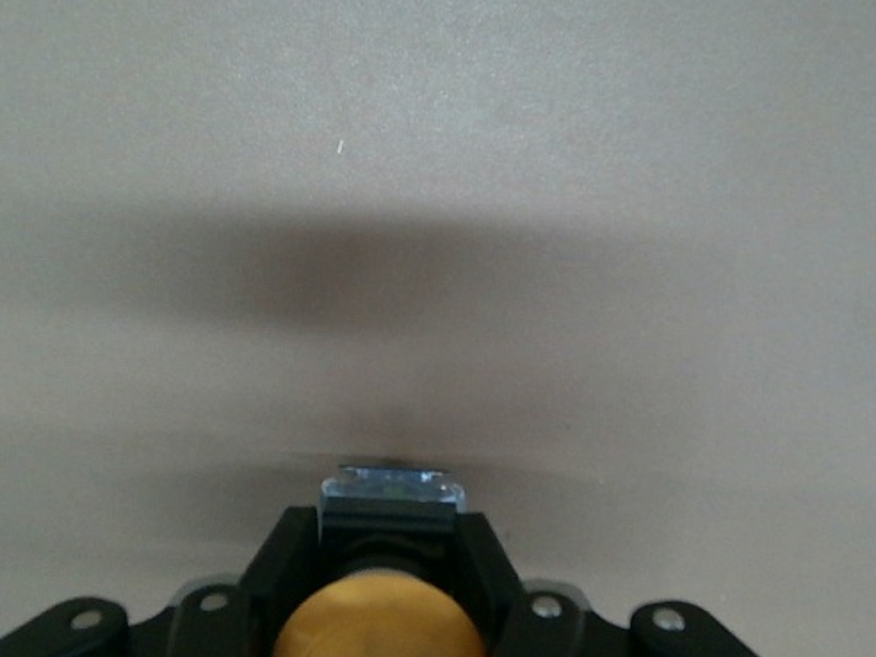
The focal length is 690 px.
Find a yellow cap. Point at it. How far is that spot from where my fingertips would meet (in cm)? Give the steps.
Where the fingertips would meet: at (391, 551), depth ≈ 16.4 cm
Yellow cap: at (380, 648), depth ≈ 11.6 cm
Forward = object depth − fingertip depth = 11.6 − 16.4 = -4.8 cm
Right of the fingertips ≈ 0.1 cm
Down from the fingertips ≈ -0.1 cm
Distance = √(forward² + right² + down²) = √((-4.8)² + 0.1² + (-0.1)²) = 4.8 cm
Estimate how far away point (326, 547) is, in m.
0.153
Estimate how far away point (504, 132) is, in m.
0.188
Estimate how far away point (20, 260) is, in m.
0.188
